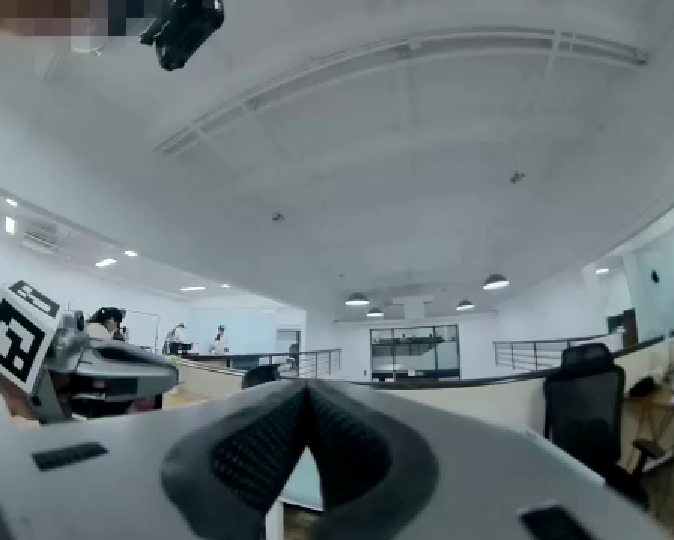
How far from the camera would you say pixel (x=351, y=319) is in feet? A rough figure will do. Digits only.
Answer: 25
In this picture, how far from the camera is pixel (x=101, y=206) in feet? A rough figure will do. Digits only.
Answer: 5
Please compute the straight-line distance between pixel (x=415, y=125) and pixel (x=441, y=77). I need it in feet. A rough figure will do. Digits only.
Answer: 2
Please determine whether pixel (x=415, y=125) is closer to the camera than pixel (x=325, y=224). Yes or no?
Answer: Yes.
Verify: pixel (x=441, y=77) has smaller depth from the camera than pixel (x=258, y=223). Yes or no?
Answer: Yes.
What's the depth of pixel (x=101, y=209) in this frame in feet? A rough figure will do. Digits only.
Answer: 5
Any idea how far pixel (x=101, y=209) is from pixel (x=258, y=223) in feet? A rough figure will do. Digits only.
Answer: 8
